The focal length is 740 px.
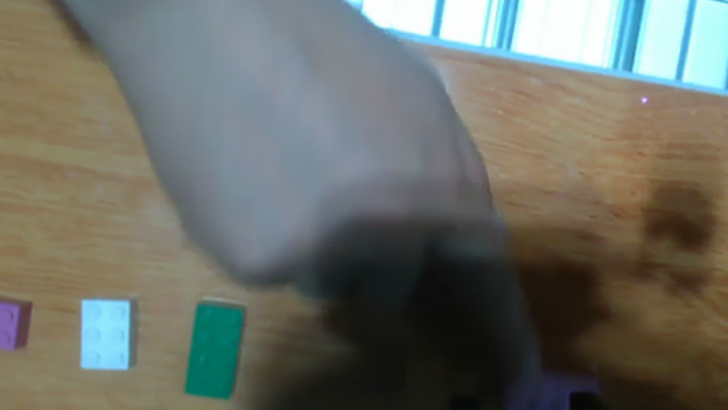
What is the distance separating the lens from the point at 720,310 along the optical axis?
272 millimetres

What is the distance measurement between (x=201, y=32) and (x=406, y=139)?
0.060m

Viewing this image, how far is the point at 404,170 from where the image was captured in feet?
0.675

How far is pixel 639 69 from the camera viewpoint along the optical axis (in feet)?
0.889

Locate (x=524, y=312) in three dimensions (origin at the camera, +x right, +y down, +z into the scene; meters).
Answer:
(0.058, 0.039, 0.264)

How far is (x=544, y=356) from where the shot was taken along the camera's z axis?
0.892 ft

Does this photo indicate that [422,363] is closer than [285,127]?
No

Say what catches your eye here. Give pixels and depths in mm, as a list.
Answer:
- small pink block (552, 394): 272 mm

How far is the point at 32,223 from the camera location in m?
0.269

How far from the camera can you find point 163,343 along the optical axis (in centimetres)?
27.1

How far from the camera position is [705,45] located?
271mm

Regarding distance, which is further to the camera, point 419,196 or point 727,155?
point 727,155

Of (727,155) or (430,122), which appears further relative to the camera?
(727,155)

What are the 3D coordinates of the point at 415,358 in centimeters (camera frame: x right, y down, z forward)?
(1.9, 5.6, 27.1)

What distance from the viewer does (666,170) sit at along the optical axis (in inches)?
10.61

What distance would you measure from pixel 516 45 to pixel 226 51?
122 millimetres

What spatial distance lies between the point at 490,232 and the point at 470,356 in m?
0.058

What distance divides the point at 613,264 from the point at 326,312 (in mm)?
107
